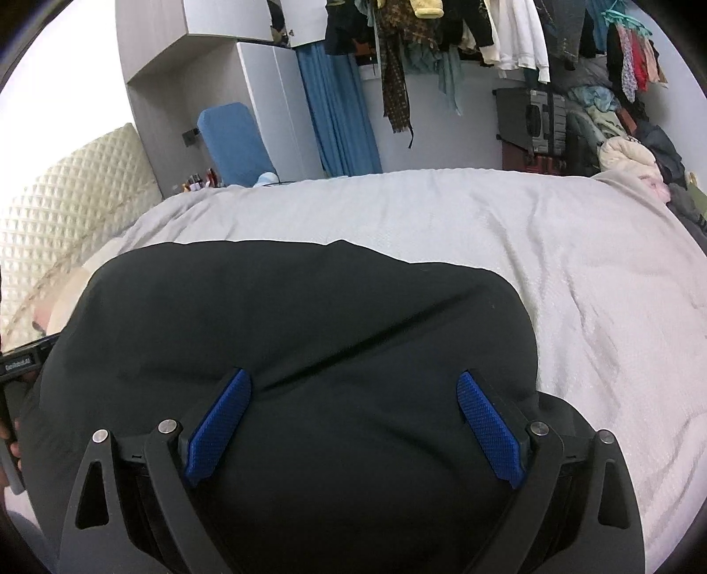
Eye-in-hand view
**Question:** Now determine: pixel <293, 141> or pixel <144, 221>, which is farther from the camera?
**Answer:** Pixel <293, 141> is the farther one.

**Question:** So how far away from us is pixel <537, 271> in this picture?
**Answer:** Roughly 11.1 in from the viewpoint.

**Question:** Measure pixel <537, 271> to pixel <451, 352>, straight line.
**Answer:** Close to 10.3 in.

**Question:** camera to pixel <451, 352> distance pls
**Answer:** Roughly 4.4 in from the viewpoint.

